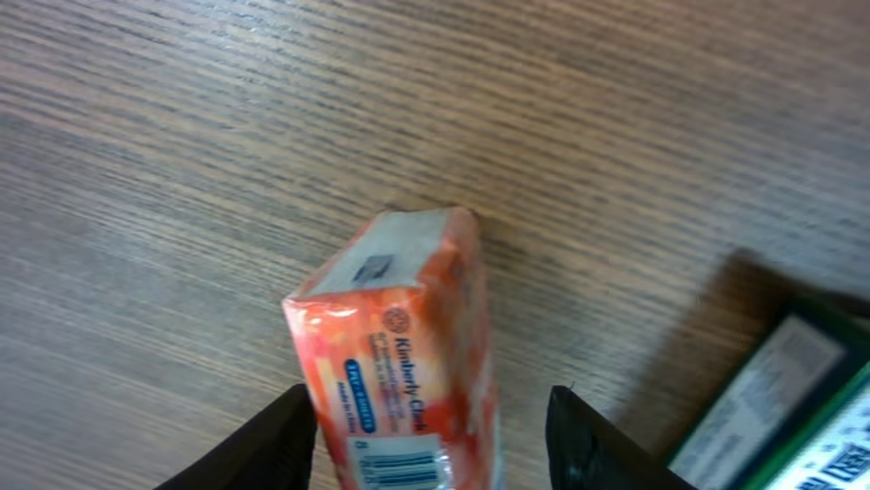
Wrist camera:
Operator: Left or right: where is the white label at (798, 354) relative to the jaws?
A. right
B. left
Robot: A.
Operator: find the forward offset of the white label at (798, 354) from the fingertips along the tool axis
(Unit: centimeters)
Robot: 1.1 centimeters
